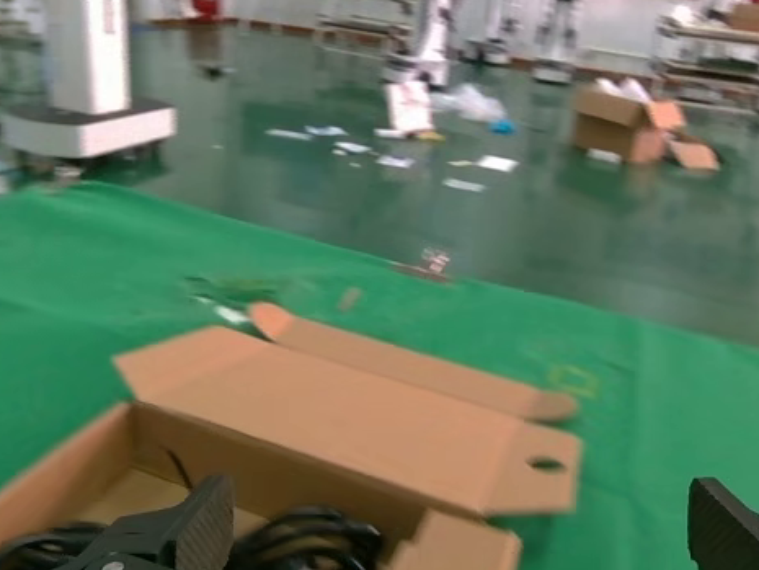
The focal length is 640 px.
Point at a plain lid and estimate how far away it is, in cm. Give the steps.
Pixel: (461, 454)
Edges: (132, 352), (574, 492)
Size in the image = √((574 − 132)² + (492 − 352)²) = 464 px
Real size ≈ 32.0 cm
Depth = focal length × real size ÷ size in the image = 640 × 32.0 ÷ 464 = 44.1 cm
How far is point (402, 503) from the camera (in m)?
0.36
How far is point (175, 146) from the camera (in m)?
3.38
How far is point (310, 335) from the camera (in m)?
0.59
